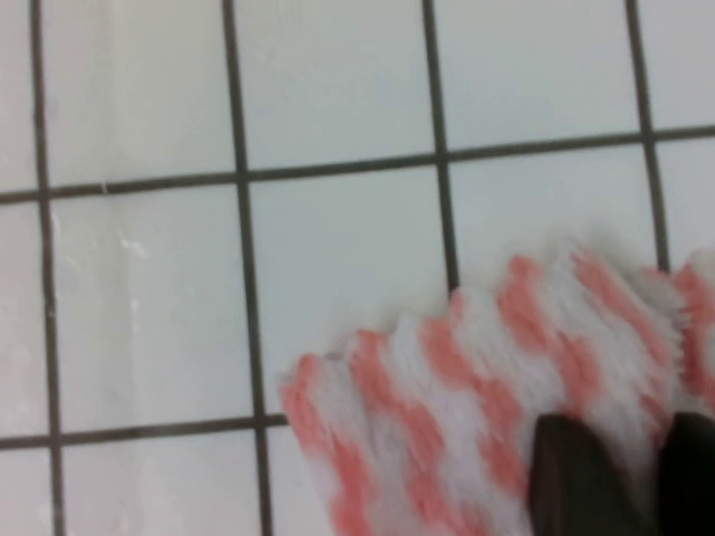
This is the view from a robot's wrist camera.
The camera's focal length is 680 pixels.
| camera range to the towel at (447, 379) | 0.12 metres |
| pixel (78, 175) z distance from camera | 0.13 metres |
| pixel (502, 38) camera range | 0.13 metres |
